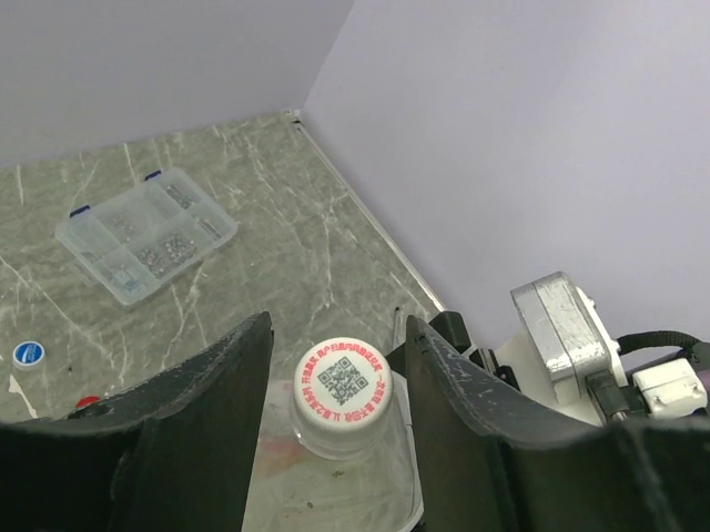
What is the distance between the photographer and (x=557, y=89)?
666mm

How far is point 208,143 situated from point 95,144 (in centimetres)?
17.7

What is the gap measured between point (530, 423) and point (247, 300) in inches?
26.25

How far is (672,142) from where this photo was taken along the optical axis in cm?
60.0

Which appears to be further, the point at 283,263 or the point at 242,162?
the point at 242,162

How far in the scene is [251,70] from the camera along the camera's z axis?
2.632 feet

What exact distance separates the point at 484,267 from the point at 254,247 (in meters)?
0.401

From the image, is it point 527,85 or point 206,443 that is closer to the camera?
point 206,443

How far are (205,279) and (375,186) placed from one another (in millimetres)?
400

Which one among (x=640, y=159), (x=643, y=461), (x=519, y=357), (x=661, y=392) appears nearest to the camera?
(x=643, y=461)

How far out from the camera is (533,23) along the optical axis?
0.655 meters

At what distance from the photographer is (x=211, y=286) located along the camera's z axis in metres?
0.692

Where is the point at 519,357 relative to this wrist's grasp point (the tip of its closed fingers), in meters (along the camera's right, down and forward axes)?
(0.082, 0.025, 0.075)

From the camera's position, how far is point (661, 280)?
670mm

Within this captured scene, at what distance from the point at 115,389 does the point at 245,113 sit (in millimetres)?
547

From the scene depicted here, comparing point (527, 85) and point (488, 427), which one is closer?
point (488, 427)

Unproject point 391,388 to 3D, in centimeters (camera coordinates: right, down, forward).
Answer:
(1.1, 3.7, 14.3)

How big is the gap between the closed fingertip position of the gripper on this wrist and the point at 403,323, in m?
0.687

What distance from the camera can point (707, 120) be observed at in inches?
22.42

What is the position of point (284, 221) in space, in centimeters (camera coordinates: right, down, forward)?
(-12.0, -7.7, 82.0)

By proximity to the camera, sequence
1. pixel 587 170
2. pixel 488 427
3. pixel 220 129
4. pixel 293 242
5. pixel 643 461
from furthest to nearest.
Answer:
1. pixel 220 129
2. pixel 293 242
3. pixel 587 170
4. pixel 488 427
5. pixel 643 461

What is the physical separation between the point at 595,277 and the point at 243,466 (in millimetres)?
734

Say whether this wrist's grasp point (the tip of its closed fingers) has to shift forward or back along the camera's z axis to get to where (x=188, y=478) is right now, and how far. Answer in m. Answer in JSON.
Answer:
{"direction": "back", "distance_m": 0.073}

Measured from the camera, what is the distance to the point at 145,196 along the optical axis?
679 mm

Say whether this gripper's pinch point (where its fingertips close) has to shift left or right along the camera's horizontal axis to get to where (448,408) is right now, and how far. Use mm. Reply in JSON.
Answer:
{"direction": "right", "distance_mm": 21}

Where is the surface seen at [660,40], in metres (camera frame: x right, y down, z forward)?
(0.369, -0.273, 0.571)

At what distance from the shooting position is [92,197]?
2.225ft
